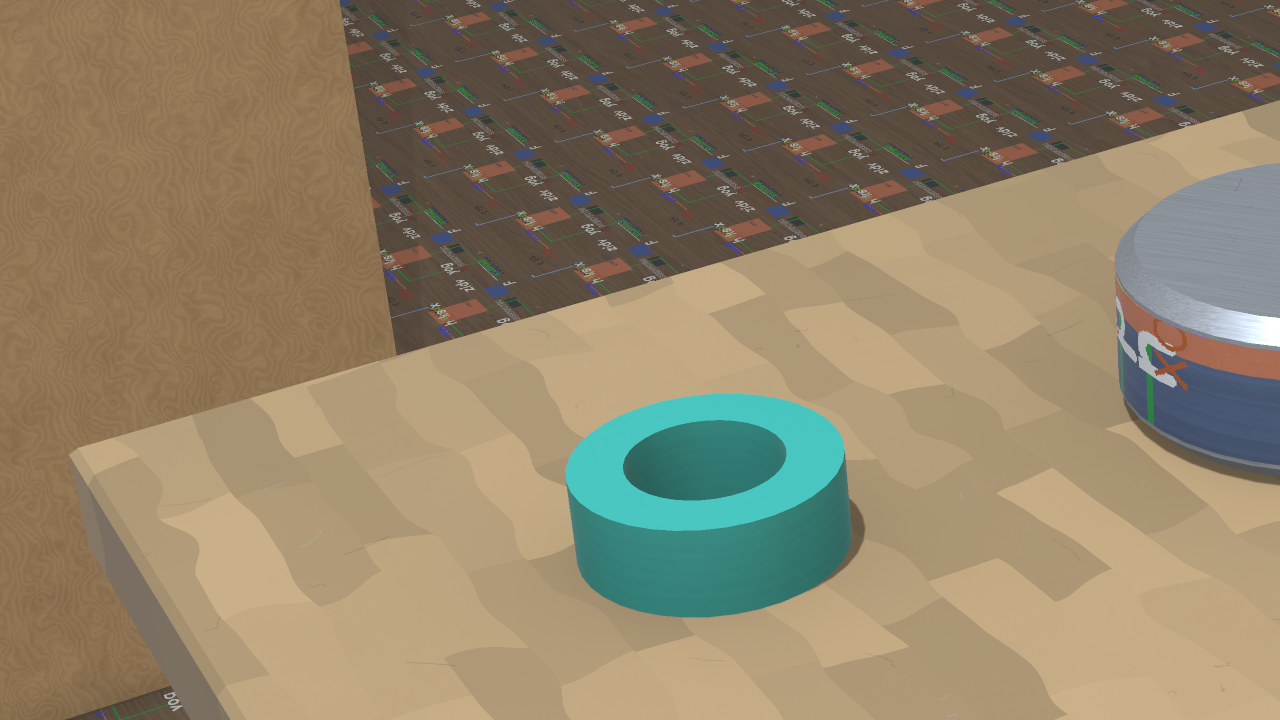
closer to viewer pixel 224,143 vs pixel 537,276 = pixel 224,143
depth of pixel 274,84 (cm) = 214
pixel 586,533 depth (cm) = 55
depth to pixel 803,167 (cm) = 310
pixel 287,290–pixel 224,143 distance (cm) = 13
proximity winner pixel 655,439 vs pixel 287,290 = pixel 655,439
line length pixel 274,84 to pixel 803,167 (cm) = 106
